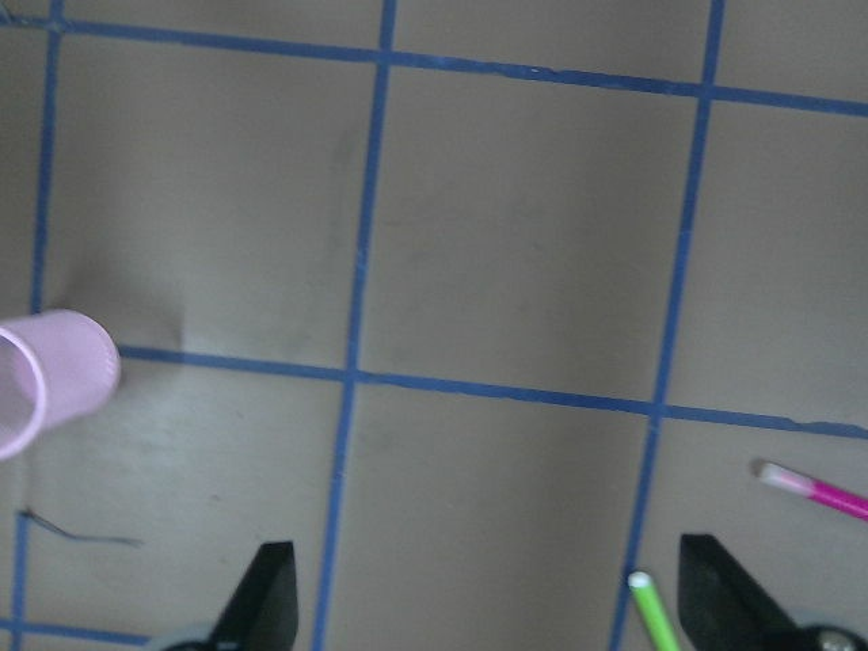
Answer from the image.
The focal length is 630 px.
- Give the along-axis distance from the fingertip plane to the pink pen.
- Around 0.313 metres
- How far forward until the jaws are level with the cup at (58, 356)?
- Around 0.259 metres
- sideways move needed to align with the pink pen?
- Right by 0.280 metres
